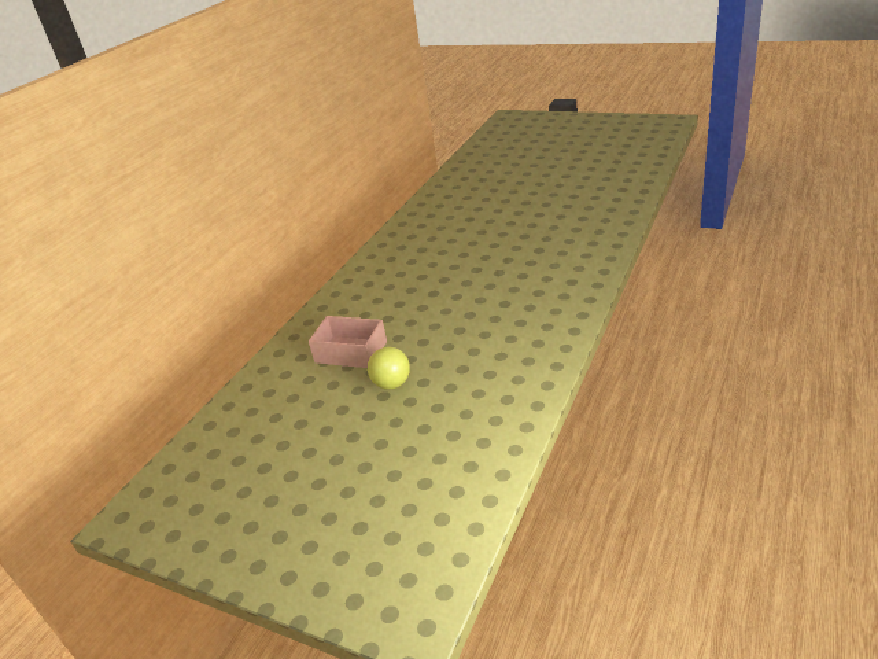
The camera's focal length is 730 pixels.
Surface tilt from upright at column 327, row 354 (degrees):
0 degrees
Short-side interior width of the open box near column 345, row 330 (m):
0.068 metres
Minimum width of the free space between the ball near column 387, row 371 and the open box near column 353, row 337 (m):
0.026 metres
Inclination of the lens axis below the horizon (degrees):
36 degrees
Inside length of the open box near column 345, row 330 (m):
0.099 metres
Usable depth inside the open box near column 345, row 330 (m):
0.043 metres
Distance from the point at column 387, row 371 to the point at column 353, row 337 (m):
0.184 metres
